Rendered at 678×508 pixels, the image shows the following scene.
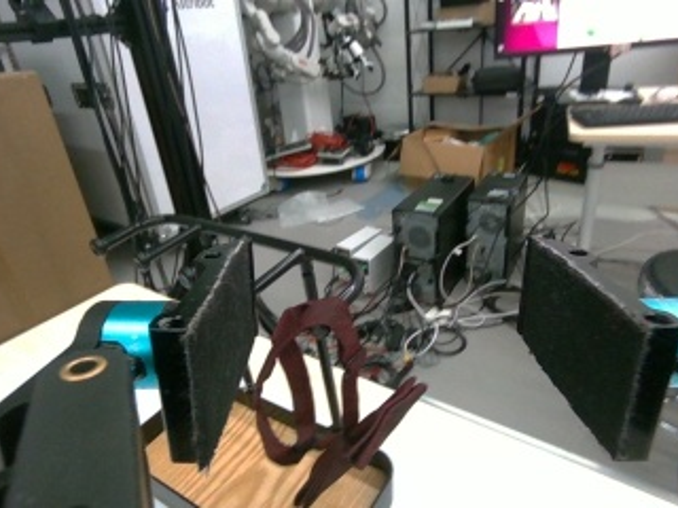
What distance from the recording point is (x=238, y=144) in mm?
2391

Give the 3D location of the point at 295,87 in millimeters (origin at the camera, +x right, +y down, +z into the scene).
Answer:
(-284, -1085, 3001)

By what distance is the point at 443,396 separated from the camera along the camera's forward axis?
1.262 m

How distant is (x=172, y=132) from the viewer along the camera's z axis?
4.095 feet

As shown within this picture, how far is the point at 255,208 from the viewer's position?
8.771 feet

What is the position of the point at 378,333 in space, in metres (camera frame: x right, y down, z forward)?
(0.128, 0.261, 1.513)

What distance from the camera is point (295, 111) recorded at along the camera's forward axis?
3073 mm

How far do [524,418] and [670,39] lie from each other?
3.605 ft

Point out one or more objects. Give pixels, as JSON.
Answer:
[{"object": "strap", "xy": [316, 403]}]

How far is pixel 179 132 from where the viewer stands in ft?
4.115

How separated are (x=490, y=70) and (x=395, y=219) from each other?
1.631m

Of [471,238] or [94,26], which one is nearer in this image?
[94,26]

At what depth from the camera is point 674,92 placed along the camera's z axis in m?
1.355

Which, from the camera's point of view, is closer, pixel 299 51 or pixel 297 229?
pixel 297 229

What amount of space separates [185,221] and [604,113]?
3.997 ft

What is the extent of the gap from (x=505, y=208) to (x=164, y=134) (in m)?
1.110

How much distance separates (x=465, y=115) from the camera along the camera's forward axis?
10.185ft

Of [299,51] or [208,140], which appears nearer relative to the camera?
[208,140]
